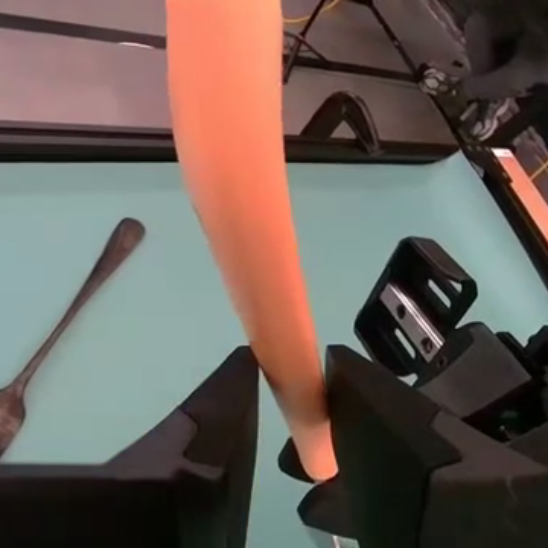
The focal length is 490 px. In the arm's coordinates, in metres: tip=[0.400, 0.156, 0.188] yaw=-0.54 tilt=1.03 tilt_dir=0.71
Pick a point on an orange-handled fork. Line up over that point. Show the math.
Orange-handled fork: at (232, 181)
Spot straight below the gripper: (91, 504)
Error right in the image ≈ -0.032 m, after correcting for the viewing angle (in raw pixels, the point is right of the landing spot)
Error up in the image ≈ 0.007 m
Image right, in the arm's axes = (cos(yaw), sin(yaw)) = (cos(-0.54), sin(-0.54)) = (0.858, -0.514)
Image up, in the arm's axes = (-sin(yaw), cos(yaw)) = (0.514, 0.858)
Move = error right * image right + error up * image up = -0.032 * (0.858, -0.514) + 0.007 * (0.514, 0.858) = (-0.024, 0.022) m
Target = tip + move = (0.400, 0.156) + (-0.024, 0.022) = (0.376, 0.178) m
Distance to move = sqrt((-0.024)^2 + 0.022^2) = 0.033 m
Lined up to begin with (within 0.02 m)? 0.033 >= 0.02, so no
